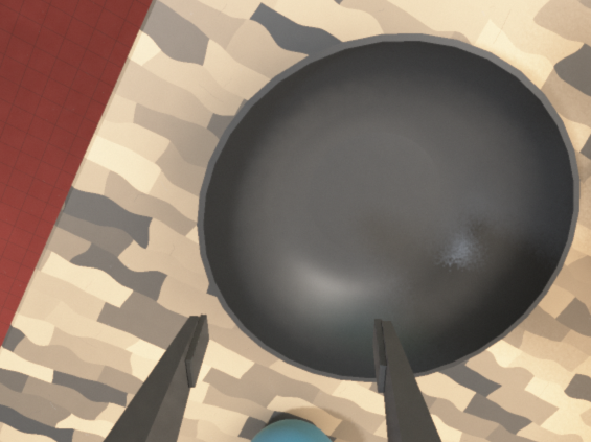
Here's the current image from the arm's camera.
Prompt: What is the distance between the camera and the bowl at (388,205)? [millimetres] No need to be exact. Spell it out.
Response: Three hundred one millimetres

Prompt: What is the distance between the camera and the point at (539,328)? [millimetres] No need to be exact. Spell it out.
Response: Three hundred forty-seven millimetres

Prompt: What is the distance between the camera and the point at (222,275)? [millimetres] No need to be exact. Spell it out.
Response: Two hundred seventy-four millimetres

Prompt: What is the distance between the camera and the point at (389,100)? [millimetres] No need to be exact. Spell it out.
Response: Two hundred seventy-two millimetres

